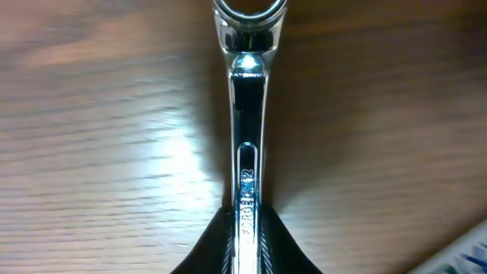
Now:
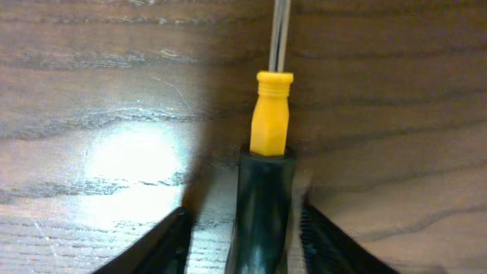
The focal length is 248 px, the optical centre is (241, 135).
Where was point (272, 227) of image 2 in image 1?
moved
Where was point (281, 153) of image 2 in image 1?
moved
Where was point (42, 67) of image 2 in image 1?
out of view
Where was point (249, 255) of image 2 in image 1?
moved
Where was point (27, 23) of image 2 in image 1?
out of view
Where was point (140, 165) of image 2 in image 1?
out of view
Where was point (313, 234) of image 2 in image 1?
on the gripper
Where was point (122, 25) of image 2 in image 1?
out of view
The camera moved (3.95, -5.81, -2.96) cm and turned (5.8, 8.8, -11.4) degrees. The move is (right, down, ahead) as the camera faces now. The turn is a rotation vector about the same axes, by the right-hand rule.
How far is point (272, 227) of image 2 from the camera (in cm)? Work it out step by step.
In image 1: it moved, so can't triangulate
Estimated depth ≈ 7.9 cm
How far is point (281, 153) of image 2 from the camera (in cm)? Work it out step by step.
In image 1: it moved, so can't triangulate
Estimated depth ≈ 7.9 cm
